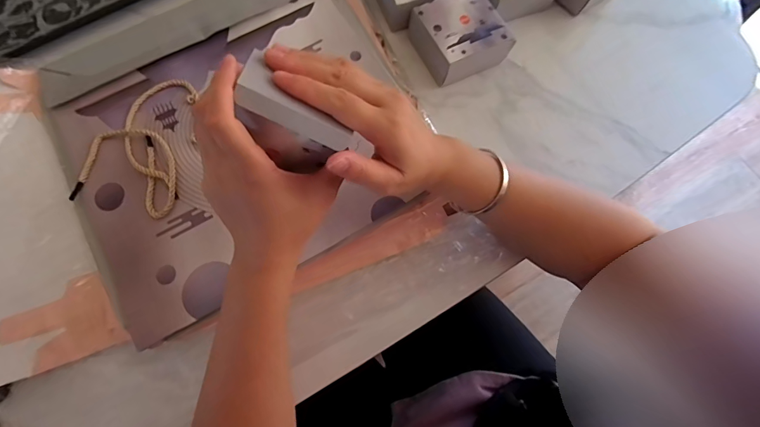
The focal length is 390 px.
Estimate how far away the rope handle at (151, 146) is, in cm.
42.2
